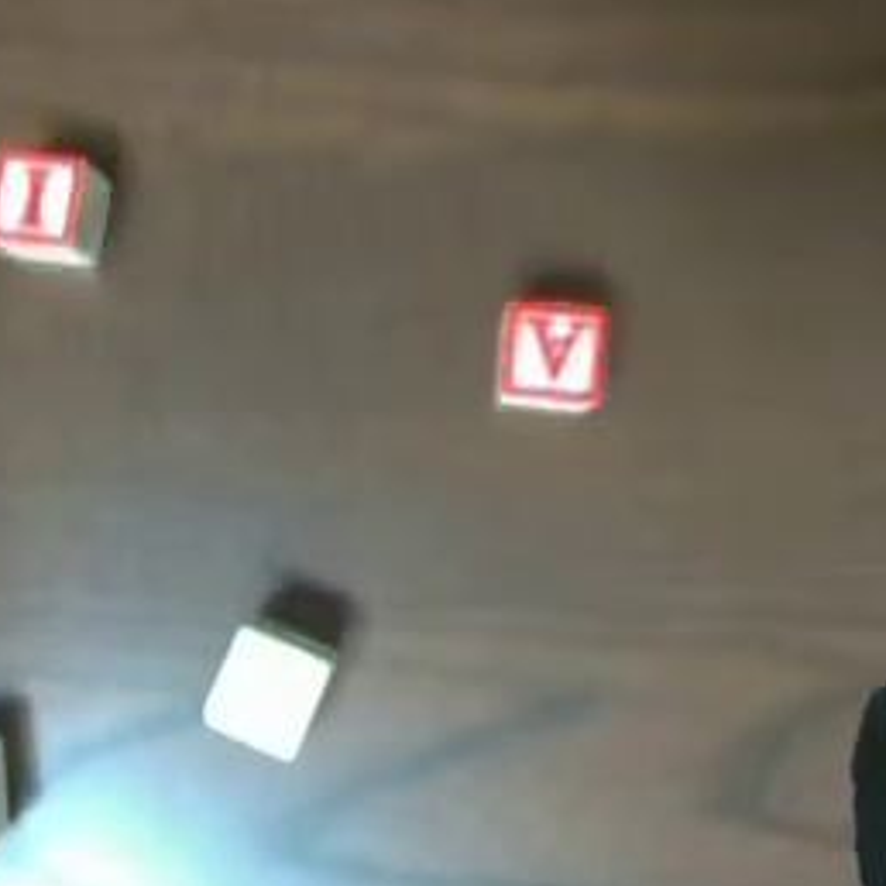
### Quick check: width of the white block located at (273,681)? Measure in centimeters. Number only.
3.1

